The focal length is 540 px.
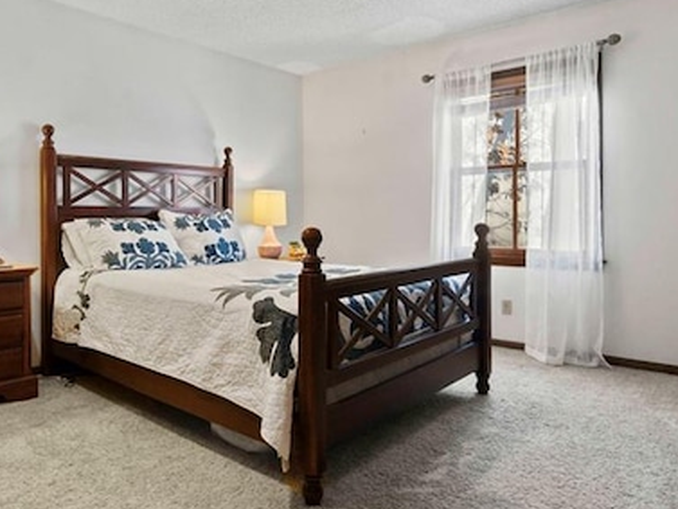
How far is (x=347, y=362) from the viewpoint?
7.15 feet

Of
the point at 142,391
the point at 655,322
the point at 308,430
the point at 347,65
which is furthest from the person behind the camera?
the point at 347,65

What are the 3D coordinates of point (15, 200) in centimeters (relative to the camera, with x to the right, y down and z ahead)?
(-206, -34, 317)

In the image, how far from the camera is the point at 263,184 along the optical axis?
16.5 feet

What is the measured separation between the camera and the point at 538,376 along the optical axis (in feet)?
12.0

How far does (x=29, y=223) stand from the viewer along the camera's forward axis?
128 inches

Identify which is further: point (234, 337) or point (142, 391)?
point (142, 391)

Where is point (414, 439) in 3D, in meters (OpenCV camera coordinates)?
(0.32, 0.82, 2.57)

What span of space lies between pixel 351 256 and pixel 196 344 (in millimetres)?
2914

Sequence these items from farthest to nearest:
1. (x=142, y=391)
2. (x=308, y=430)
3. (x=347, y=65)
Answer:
1. (x=347, y=65)
2. (x=142, y=391)
3. (x=308, y=430)

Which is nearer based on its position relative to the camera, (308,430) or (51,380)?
(308,430)

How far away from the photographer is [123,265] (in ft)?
10.5

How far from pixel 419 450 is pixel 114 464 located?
1288mm

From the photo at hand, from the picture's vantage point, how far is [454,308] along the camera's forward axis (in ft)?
9.72

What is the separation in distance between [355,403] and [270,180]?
327 centimetres

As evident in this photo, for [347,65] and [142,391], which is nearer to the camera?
[142,391]

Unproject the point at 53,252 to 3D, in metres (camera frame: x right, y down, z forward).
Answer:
(-1.87, -0.01, 3.30)

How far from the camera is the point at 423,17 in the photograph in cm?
393

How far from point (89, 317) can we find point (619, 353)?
3.46 meters

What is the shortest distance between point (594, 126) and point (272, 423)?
3.09 metres

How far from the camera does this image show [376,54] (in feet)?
15.8

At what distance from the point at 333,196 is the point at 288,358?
3.41 m

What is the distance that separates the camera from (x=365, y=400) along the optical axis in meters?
2.26
